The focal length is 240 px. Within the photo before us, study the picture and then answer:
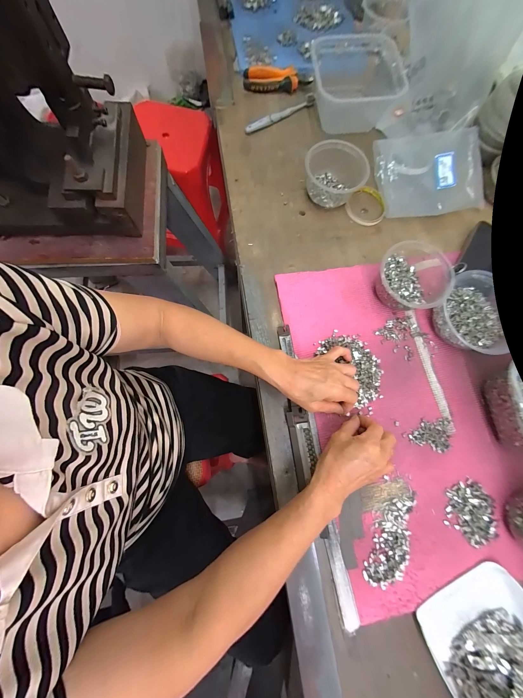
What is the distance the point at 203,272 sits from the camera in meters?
1.141

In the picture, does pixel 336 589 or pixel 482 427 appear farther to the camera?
pixel 482 427

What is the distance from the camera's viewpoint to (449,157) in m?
0.471

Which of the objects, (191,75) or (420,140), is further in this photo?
(191,75)

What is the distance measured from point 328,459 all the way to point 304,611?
21.5cm

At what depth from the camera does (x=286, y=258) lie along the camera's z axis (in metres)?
0.450

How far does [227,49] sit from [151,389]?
76.1 centimetres

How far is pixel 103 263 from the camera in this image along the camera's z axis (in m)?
0.478

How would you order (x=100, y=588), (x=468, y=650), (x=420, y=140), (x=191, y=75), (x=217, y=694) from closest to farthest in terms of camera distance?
(x=100, y=588) < (x=468, y=650) < (x=217, y=694) < (x=420, y=140) < (x=191, y=75)

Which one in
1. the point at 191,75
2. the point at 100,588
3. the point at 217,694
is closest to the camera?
the point at 100,588

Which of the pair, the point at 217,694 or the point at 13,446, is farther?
the point at 217,694

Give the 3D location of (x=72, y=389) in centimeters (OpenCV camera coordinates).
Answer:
(-18.3, 3.9, 23.3)

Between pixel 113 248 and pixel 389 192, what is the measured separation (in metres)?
0.558

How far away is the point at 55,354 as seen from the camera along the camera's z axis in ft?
0.695

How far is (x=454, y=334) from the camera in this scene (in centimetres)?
38.8

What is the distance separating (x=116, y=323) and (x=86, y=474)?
0.157 meters

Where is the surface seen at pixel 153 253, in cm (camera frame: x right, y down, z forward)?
(-21.4, -19.0, 47.6)

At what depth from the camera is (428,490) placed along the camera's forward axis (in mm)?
362

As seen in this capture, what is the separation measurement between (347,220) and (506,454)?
0.486 metres

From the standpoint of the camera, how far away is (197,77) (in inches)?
44.97

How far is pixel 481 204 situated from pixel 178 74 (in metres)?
1.411

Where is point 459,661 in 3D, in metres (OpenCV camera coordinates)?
(0.257, 0.405, 0.312)

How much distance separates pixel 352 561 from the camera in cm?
33.7
